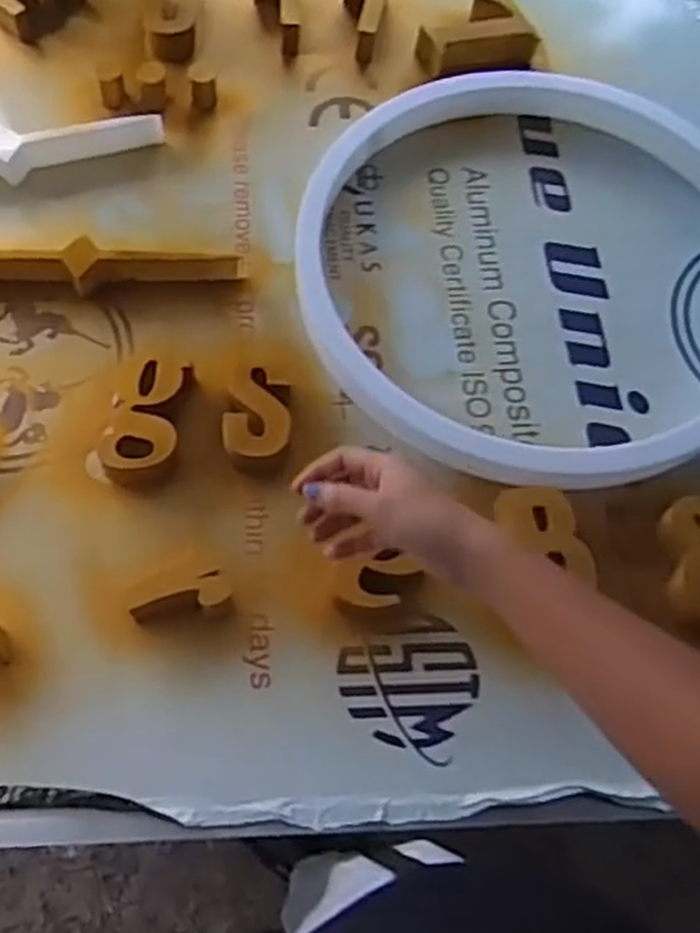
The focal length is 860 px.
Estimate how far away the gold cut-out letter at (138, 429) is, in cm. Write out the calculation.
Edge pixels: (164, 357), (125, 485)
Real span ≈ 12.9 cm
Span in pixels = sqrt((164 - 125)^2 + (485 - 357)^2) = 134 px
Distance from the camera = focal length * real span / span in pixels = 860 * 12.9 / 134 = 82.8 cm
